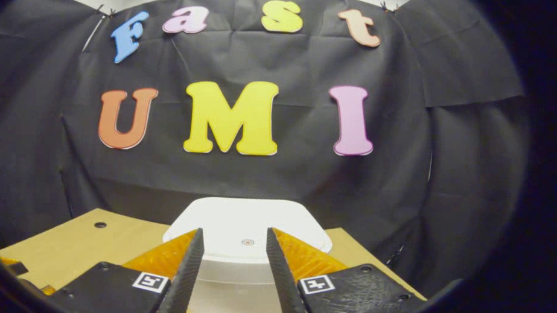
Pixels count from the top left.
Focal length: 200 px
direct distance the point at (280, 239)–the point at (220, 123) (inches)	24.0
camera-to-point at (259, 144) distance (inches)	27.2
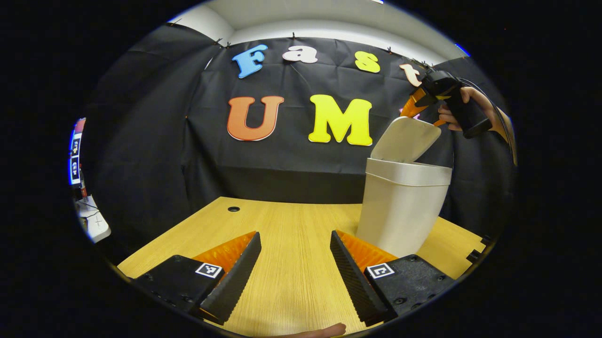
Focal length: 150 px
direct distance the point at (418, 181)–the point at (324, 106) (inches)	24.3
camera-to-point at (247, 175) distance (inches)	26.8
